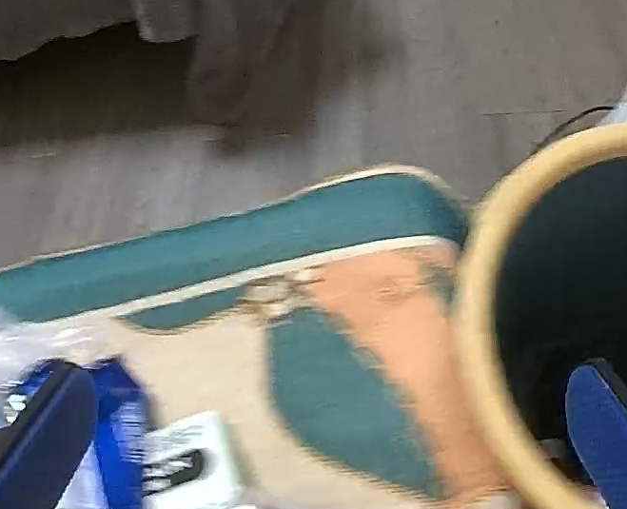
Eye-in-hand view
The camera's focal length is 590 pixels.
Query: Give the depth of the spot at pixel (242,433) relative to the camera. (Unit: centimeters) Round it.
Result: 31 cm.
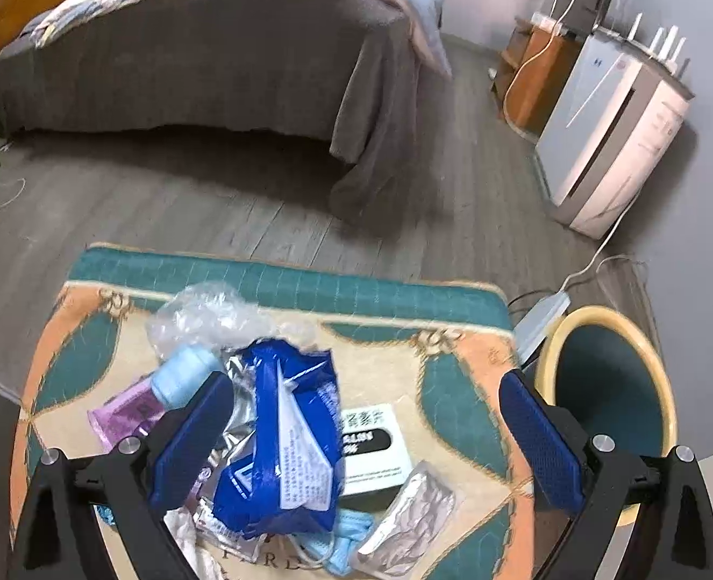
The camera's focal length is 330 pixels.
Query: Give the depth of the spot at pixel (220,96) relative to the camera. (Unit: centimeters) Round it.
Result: 59 cm.
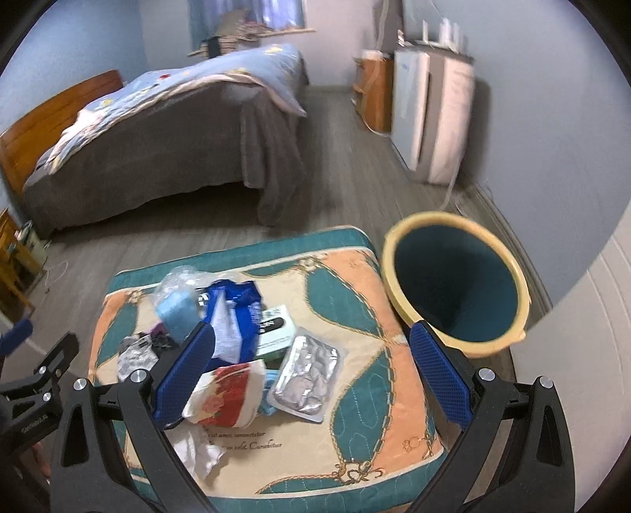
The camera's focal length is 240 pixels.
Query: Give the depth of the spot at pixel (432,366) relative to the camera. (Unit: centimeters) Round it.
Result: 8 cm.
